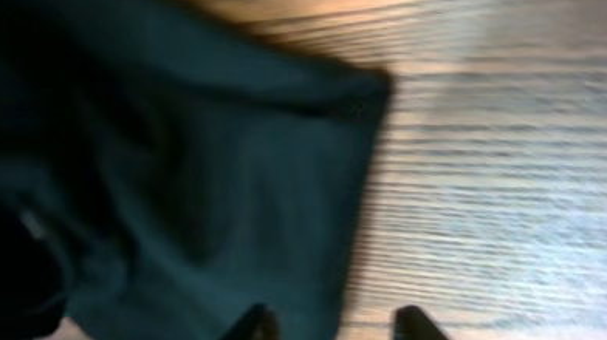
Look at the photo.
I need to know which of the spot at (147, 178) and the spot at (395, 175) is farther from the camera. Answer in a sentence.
The spot at (147, 178) is more distant.

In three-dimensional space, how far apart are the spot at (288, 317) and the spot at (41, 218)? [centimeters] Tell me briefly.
Best guess: 11.3cm.

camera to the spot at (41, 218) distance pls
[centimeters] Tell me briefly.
Estimated at 22.0cm.

